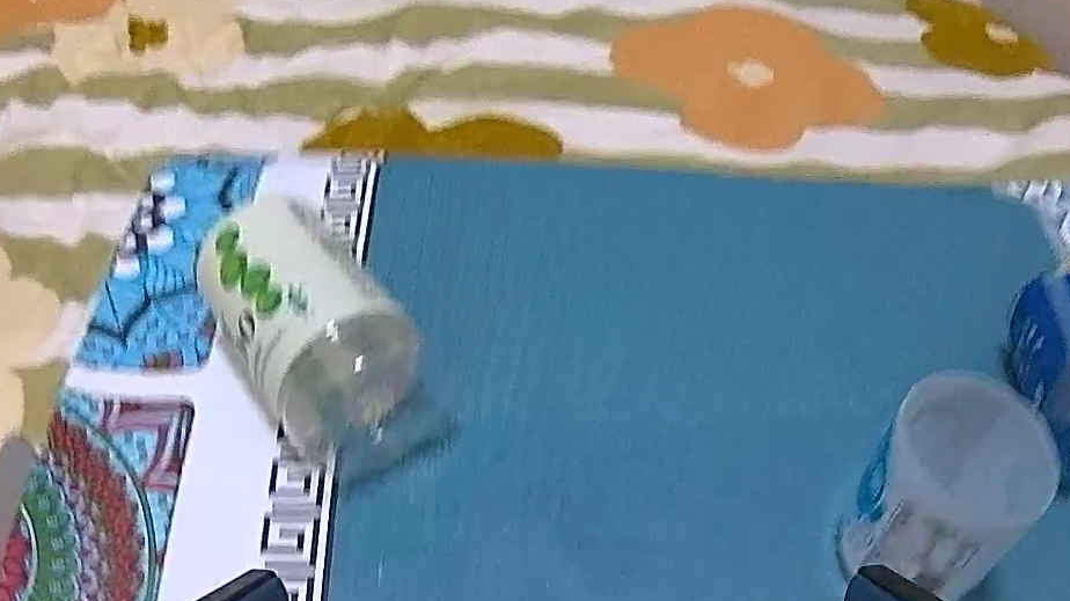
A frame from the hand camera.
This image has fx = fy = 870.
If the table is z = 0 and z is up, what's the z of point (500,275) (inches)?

0.0

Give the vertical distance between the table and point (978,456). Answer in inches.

2.4

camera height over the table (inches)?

11.2

